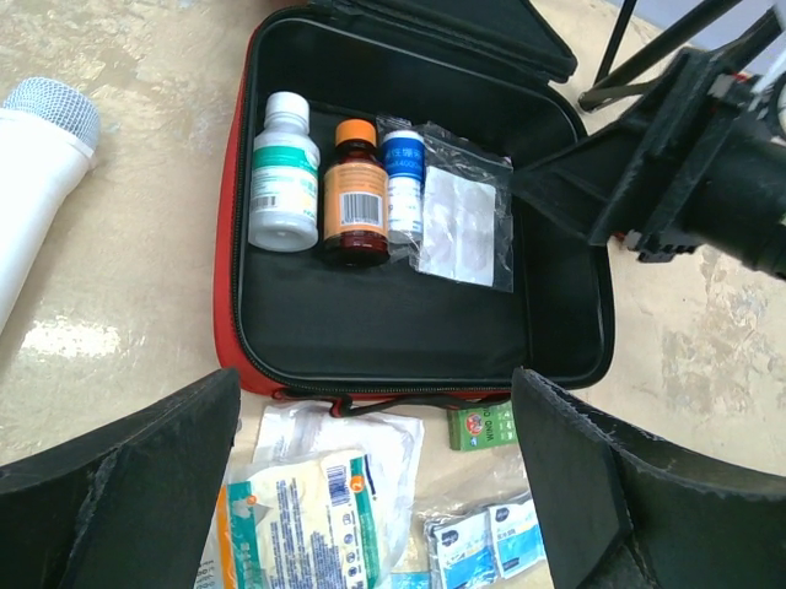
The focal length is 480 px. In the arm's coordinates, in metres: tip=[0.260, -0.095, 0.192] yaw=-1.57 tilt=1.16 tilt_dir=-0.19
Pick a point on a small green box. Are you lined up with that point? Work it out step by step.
Small green box: at (484, 426)
Going straight down, the gripper lands at: (289, 402)
Error right in the image ≈ 0.151 m
Error up in the image ≈ -0.011 m
Image right, in the arm's axes = (cos(yaw), sin(yaw)) = (cos(-1.57), sin(-1.57)) = (0.001, -1.000)
Image up, in the arm's axes = (-sin(yaw), cos(yaw)) = (1.000, 0.001)
Move = error right × image right + error up × image up = 0.151 × (0.001, -1.000) + (-0.011) × (1.000, 0.001) = (-0.011, -0.151) m
New position = tip + move = (0.260, -0.095) + (-0.011, -0.151) = (0.249, -0.246) m
Length of the move = √((-0.011)² + (-0.151)²) = 0.151 m
Lined up (within 0.02 m)? 0.151 ≥ 0.02, so no
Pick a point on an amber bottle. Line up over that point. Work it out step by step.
Amber bottle: at (355, 190)
Going straight down, the gripper lands at: (289, 402)
Error right in the image ≈ 0.033 m
Error up in the image ≈ 0.133 m
Image right, in the arm's axes = (cos(yaw), sin(yaw)) = (cos(-1.57), sin(-1.57)) = (0.001, -1.000)
Image up, in the arm's axes = (-sin(yaw), cos(yaw)) = (1.000, 0.001)
Move = error right × image right + error up × image up = 0.033 × (0.001, -1.000) + 0.133 × (1.000, 0.001) = (0.133, -0.033) m
New position = tip + move = (0.260, -0.095) + (0.133, -0.033) = (0.393, -0.128) m
Length of the move = √(0.133² + (-0.033)²) = 0.137 m
Lined up before moving (within 0.02 m)? 0.137 ≥ 0.02, so no
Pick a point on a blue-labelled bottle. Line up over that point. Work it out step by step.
Blue-labelled bottle: at (402, 184)
Going straight down, the gripper lands at: (289, 402)
Error right in the image ≈ 0.072 m
Error up in the image ≈ 0.153 m
Image right, in the arm's axes = (cos(yaw), sin(yaw)) = (cos(-1.57), sin(-1.57)) = (0.001, -1.000)
Image up, in the arm's axes = (-sin(yaw), cos(yaw)) = (1.000, 0.001)
Move = error right × image right + error up × image up = 0.072 × (0.001, -1.000) + 0.153 × (1.000, 0.001) = (0.153, -0.072) m
New position = tip + move = (0.260, -0.095) + (0.153, -0.072) = (0.413, -0.167) m
Length of the move = √(0.153² + (-0.072)²) = 0.169 m
Lined up before moving (within 0.02 m)? 0.169 ≥ 0.02, so no
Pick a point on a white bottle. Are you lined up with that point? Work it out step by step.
White bottle: at (283, 171)
Going straight down, the gripper lands at: (289, 402)
Error right in the image ≈ -0.013 m
Error up in the image ≈ 0.135 m
Image right, in the arm's axes = (cos(yaw), sin(yaw)) = (cos(-1.57), sin(-1.57)) = (0.001, -1.000)
Image up, in the arm's axes = (-sin(yaw), cos(yaw)) = (1.000, 0.001)
Move = error right × image right + error up × image up = -0.013 × (0.001, -1.000) + 0.135 × (1.000, 0.001) = (0.135, 0.013) m
New position = tip + move = (0.260, -0.095) + (0.135, 0.013) = (0.395, -0.082) m
Length of the move = √(0.135² + 0.013²) = 0.136 m
Lined up (within 0.02 m)? 0.136 ≥ 0.02, so no
